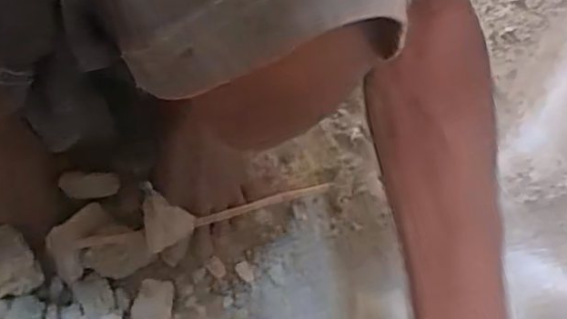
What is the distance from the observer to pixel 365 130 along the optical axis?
25.09 inches

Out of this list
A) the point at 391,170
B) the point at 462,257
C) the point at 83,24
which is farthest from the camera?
the point at 391,170

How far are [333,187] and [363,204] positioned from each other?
0.107 ft

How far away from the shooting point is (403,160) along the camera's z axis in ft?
1.16

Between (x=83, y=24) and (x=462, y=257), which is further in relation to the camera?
(x=462, y=257)

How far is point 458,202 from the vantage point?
13.11 inches

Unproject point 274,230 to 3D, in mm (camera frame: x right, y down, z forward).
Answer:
(-9, 66, 587)

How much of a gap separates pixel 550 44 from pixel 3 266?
61.2cm

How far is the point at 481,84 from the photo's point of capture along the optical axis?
358mm

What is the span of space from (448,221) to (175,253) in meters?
0.30

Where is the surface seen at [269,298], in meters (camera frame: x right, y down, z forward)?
(-0.013, 0.122, 0.557)

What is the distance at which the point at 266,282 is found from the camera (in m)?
0.56

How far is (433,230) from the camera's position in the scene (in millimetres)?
334

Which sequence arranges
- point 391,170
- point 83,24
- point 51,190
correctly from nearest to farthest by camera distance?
1. point 83,24
2. point 391,170
3. point 51,190

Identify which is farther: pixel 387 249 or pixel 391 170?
pixel 387 249

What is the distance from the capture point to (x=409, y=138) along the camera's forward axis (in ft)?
1.16

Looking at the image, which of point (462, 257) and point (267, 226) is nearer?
point (462, 257)

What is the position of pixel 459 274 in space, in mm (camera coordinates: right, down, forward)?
(86, 57, 320)

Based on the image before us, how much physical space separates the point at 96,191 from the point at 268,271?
0.568ft

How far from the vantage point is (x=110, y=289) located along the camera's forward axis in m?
0.52

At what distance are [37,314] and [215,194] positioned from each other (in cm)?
18.1

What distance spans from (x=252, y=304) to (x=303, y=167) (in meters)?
0.15

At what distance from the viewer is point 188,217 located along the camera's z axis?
1.763ft
